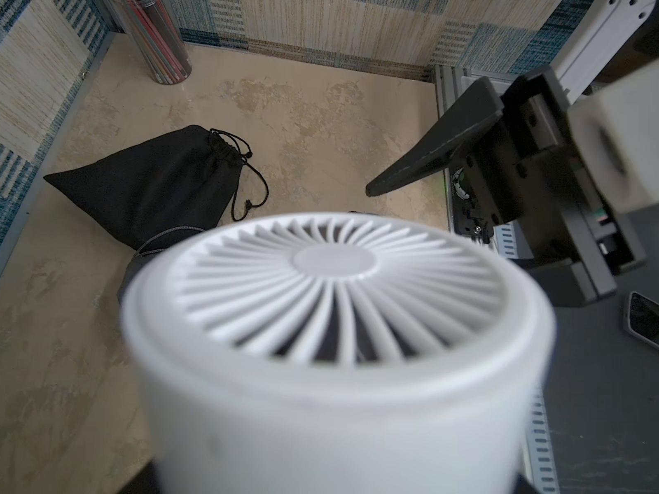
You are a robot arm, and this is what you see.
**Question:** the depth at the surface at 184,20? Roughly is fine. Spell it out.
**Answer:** Sixty-two centimetres

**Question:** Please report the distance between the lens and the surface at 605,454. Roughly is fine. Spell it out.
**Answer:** Forty-one centimetres

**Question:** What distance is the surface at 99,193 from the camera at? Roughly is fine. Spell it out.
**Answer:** Thirty-seven centimetres

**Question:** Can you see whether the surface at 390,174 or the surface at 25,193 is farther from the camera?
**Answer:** The surface at 25,193

